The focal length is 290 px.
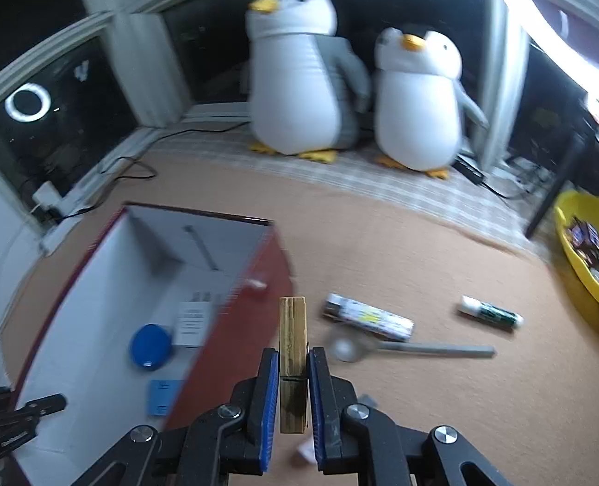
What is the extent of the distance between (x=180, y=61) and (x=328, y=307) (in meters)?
0.677

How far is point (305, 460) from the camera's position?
183mm

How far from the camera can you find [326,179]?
1.311 ft

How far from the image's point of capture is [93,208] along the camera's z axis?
47.8 cm

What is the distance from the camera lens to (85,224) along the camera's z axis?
450 mm

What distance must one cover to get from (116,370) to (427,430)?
0.326 meters

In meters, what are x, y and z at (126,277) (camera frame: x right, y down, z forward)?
(-0.202, 0.034, 0.290)

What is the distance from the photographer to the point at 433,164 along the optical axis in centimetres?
35.9

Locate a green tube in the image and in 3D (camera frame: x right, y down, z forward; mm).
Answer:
(490, 312), at (185, 60, 225)

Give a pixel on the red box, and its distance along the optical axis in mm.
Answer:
(240, 326), 189 mm

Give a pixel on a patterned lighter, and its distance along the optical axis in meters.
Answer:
(368, 317), 0.249 meters

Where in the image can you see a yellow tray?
[570,234]

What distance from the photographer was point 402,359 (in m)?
0.228

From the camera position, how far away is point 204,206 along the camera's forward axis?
1.324 feet

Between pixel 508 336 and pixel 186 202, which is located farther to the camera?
pixel 186 202

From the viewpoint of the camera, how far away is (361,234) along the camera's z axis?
325 millimetres

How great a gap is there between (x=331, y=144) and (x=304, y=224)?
15.2cm

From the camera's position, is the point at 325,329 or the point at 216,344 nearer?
the point at 216,344

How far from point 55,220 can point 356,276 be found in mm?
581

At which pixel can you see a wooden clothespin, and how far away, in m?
[292,326], 0.116 m

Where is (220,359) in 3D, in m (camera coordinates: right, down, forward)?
(-0.052, 0.075, 0.170)

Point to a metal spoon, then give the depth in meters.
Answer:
(421, 349), 0.229 meters

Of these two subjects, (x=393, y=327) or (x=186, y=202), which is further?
(x=186, y=202)
